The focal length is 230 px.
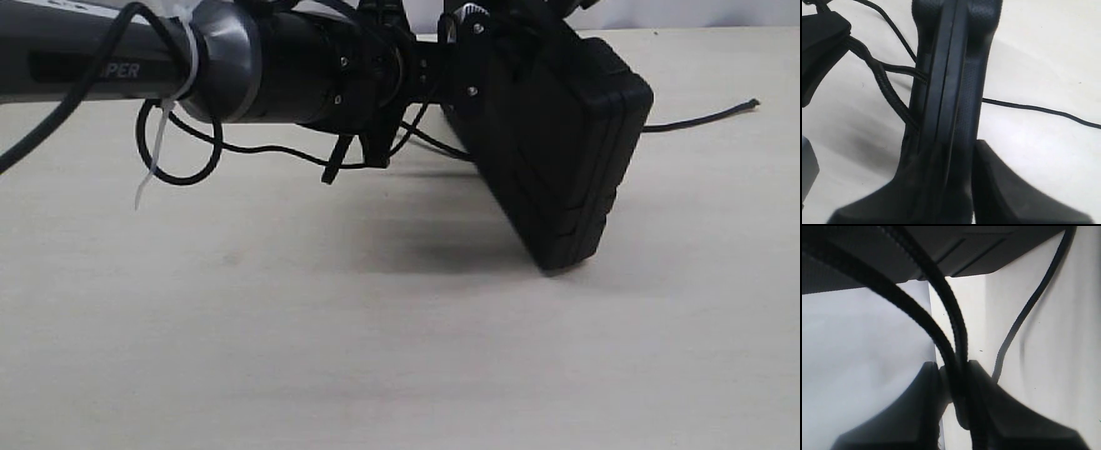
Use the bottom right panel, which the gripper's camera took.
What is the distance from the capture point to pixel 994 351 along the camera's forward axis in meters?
0.29

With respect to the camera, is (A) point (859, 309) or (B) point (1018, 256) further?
(A) point (859, 309)

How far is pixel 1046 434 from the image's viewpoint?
0.05 metres

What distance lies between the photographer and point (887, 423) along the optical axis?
0.06 meters

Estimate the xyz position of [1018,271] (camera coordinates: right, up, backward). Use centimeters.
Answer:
(6.9, 5.7, -23.7)

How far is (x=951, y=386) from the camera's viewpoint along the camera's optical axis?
0.373ft

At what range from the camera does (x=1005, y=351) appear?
0.27m

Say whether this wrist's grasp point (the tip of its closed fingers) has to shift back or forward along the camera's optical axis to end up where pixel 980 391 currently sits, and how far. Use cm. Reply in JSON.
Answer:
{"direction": "back", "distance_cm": 3.5}

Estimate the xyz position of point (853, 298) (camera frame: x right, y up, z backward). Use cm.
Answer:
(-14.3, 4.3, -34.1)

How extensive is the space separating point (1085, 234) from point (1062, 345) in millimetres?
94

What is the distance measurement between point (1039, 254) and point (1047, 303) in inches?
1.78

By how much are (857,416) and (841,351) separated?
4.16 inches

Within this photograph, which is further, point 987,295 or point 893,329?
point 893,329

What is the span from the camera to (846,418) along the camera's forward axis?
1.148ft

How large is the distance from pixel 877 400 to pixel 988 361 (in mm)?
198

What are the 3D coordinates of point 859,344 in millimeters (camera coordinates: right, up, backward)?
(-139, -26, -352)

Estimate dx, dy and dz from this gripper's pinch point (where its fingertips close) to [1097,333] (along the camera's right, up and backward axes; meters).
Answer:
(0.115, 0.028, -0.065)

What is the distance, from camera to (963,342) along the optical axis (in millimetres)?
108

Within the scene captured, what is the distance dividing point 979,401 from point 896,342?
323 millimetres

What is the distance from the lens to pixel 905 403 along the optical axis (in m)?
0.08

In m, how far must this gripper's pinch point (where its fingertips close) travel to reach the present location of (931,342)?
0.31

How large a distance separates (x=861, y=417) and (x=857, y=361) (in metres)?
0.09

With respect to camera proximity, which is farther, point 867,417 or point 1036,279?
point 867,417

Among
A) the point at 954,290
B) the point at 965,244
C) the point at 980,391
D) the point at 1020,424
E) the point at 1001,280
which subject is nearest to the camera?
the point at 1020,424

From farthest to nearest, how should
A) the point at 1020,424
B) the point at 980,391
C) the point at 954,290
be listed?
the point at 954,290 → the point at 980,391 → the point at 1020,424

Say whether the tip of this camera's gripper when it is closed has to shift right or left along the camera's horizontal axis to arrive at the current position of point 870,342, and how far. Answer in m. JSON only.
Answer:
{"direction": "left", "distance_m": 0.128}

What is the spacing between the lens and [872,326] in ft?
1.18
